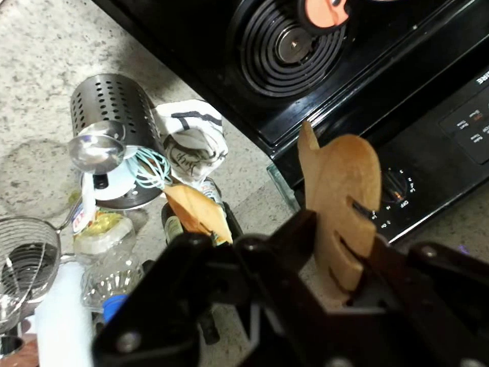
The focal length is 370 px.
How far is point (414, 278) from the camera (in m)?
0.100
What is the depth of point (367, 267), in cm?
11.1
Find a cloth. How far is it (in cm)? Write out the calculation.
Position in the image: (193, 137)
Opposite edges: (182, 100), (205, 177)
Span in pixels = sqrt((205 - 182)^2 + (177 - 100)^2) = 80 px
True span: about 14.2 cm
Distance from the camera = focal length * true span / span in pixels = 370 * 14.2 / 80 = 65.7 cm
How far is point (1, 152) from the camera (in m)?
0.601
